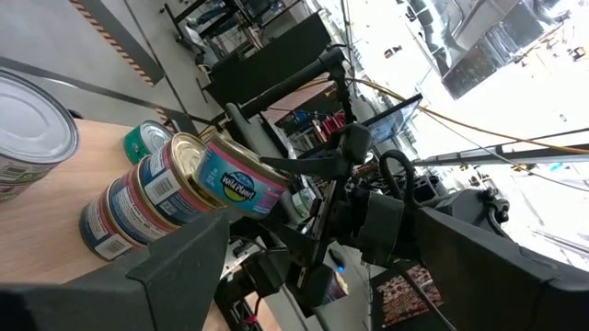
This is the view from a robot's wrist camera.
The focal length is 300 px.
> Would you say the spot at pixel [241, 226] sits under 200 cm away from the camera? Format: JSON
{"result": true}
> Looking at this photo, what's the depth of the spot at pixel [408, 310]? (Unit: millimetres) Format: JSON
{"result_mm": 4595}
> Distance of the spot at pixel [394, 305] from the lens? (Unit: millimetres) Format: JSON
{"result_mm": 4922}
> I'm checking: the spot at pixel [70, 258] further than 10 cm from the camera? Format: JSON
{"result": true}
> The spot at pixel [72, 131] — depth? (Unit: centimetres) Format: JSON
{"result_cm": 25.7}
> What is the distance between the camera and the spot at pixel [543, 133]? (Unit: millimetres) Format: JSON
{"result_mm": 2808}
